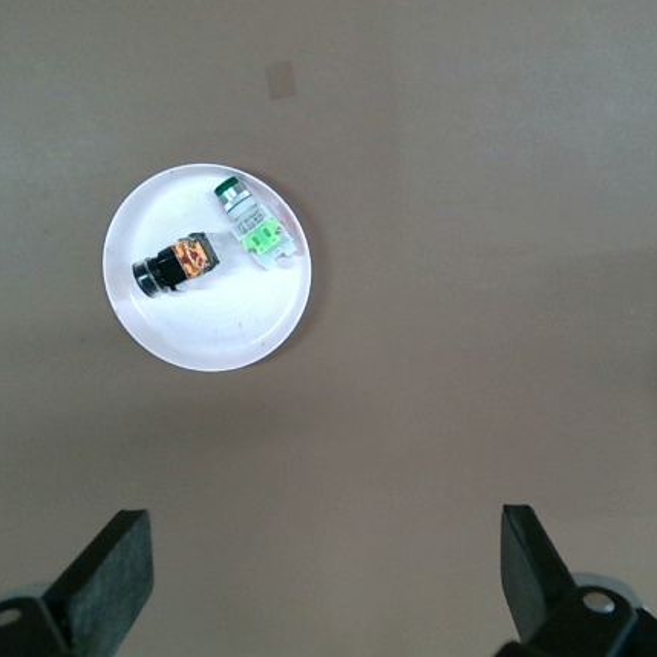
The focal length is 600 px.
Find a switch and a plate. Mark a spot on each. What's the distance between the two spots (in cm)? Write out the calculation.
Switch: at (178, 261), depth ≈ 50.9 cm
Plate: at (219, 326), depth ≈ 54.9 cm
Offset in the image plane ≈ 6.4 cm
Depth offset = 54.9 - 50.9 = 4.0 cm
Distance = √(offset in the image plane² + depth offset²) = √(6.4² + 4.0²) = 7.5 cm
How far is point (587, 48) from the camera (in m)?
0.51
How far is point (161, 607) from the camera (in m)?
0.60
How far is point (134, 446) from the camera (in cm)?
57.0
